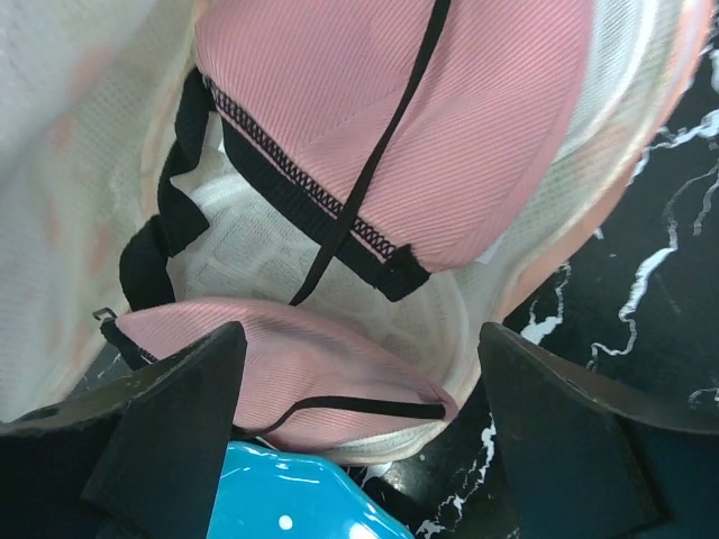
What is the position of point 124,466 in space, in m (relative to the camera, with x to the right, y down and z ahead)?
(-0.042, 0.033, 0.076)

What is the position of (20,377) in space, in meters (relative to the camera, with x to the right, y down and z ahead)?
(-0.128, 0.039, 0.163)

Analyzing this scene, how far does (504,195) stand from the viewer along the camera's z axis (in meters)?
0.14

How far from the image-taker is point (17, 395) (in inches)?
6.44

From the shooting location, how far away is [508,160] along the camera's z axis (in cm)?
14.1

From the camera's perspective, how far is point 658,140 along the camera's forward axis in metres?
0.26

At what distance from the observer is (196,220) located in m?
0.19

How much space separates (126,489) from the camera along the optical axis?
7.7cm

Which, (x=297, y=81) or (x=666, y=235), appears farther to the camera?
(x=666, y=235)

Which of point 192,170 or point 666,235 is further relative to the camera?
point 666,235

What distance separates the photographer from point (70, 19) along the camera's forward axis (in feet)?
0.37

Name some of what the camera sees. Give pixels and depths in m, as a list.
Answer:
- bra (393, 124): 0.142 m

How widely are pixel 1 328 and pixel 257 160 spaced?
0.10 m

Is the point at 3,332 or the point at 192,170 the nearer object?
the point at 3,332

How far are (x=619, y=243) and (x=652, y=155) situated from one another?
0.06m

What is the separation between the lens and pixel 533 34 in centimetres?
14.4

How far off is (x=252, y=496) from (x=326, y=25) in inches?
8.86
